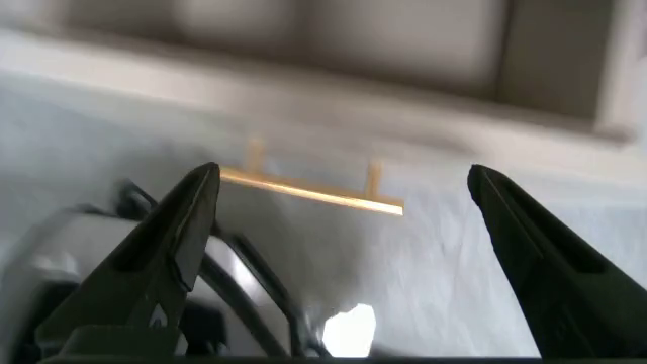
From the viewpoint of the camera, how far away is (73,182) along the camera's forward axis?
2.318 ft

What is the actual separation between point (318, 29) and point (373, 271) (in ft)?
1.53

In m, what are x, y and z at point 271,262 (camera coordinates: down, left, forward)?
(0.164, 0.101, 0.664)

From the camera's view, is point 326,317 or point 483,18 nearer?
point 483,18

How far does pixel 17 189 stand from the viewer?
0.73 metres

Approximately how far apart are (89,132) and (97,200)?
0.467 feet

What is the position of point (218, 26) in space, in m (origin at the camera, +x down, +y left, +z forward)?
(-0.152, 0.101, 0.324)

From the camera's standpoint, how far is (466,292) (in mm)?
682

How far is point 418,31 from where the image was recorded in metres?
0.33

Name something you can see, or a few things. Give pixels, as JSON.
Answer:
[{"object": "gold bar handle", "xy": [313, 190]}]

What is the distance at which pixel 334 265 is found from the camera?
661 millimetres

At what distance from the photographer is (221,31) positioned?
32.5 centimetres

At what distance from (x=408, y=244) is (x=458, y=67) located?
40.1 centimetres

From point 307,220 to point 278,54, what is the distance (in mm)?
391

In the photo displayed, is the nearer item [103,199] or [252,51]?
[252,51]

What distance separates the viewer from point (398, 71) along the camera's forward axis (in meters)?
0.33

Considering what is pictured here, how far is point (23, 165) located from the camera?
0.72 meters
